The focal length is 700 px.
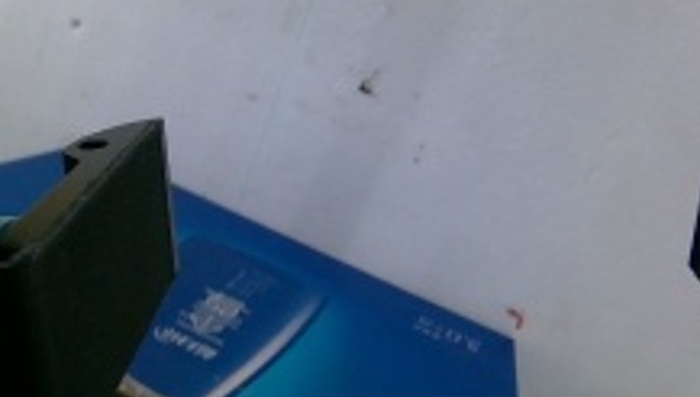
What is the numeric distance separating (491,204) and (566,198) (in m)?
0.035

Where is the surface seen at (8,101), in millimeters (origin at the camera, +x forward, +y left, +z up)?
(378, 183, 53)

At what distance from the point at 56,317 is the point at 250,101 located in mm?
285

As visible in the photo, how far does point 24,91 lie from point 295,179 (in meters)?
0.154

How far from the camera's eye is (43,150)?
380 mm

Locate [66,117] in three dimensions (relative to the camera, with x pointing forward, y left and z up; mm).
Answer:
(373, 150, 43)

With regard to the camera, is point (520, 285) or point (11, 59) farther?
point (11, 59)

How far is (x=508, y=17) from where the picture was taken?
1.050 ft

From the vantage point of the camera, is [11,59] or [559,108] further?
[11,59]

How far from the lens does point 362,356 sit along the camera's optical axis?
27.7cm

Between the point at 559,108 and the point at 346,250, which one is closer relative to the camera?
the point at 559,108

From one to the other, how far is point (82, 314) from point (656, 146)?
0.299 m

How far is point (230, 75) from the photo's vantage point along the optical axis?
1.152 ft

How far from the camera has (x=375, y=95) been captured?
340 millimetres

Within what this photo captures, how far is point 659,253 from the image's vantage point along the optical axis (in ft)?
1.089

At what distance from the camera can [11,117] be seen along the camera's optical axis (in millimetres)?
379

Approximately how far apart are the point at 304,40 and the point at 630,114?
0.522 ft

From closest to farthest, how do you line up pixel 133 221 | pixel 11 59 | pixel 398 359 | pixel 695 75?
pixel 133 221 → pixel 398 359 → pixel 695 75 → pixel 11 59

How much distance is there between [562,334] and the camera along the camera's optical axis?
349mm

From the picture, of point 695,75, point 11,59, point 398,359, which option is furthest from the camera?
point 11,59

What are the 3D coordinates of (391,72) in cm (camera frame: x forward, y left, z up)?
(33.6, -2.1, 6.1)

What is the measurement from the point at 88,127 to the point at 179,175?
0.055 m

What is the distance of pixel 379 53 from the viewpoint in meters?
0.335
